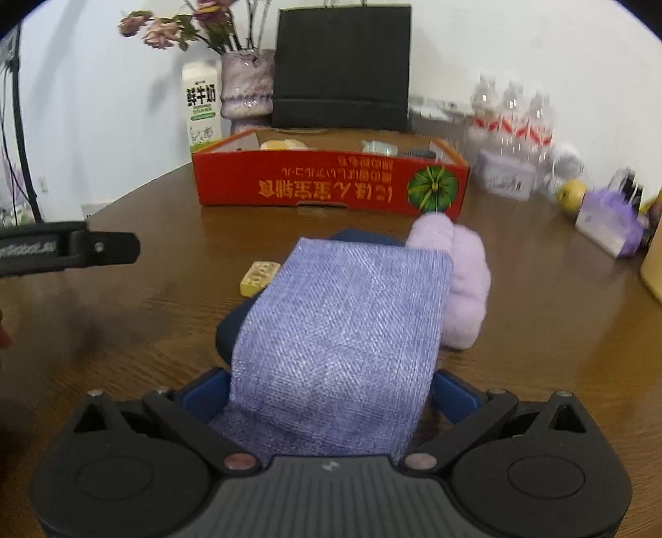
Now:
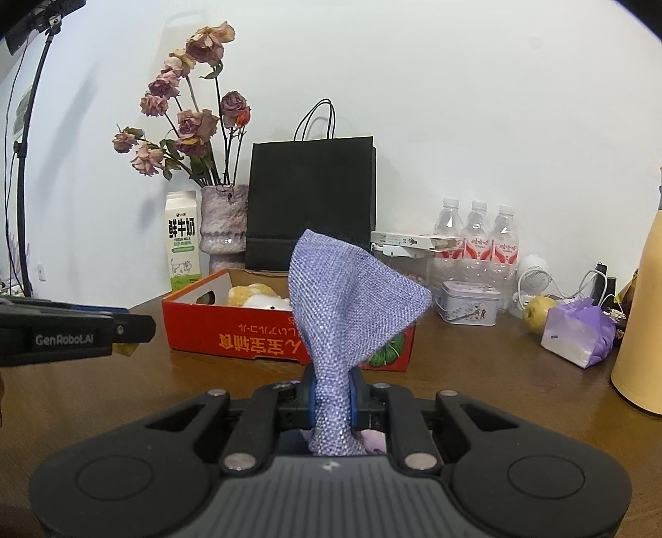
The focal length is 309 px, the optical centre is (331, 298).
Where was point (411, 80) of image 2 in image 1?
out of view
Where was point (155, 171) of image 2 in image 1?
[170, 44]
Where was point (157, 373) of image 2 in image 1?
[190, 228]
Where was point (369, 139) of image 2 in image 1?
[407, 8]
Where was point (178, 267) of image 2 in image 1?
[199, 135]
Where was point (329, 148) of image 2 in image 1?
[363, 14]
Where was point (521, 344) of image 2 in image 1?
[554, 223]
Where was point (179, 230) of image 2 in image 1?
[198, 97]
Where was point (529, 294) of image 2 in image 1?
[560, 179]
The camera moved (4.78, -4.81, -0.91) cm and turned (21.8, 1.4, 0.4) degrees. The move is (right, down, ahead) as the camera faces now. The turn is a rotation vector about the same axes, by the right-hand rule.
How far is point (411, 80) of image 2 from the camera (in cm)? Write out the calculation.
Same point in image 1: out of view, so can't triangulate
Depth ≈ 54.4 cm
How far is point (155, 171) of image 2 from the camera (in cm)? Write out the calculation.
Same point in image 1: (170, 44)
Lens distortion: too large to triangulate
Depth ≈ 53.4 cm
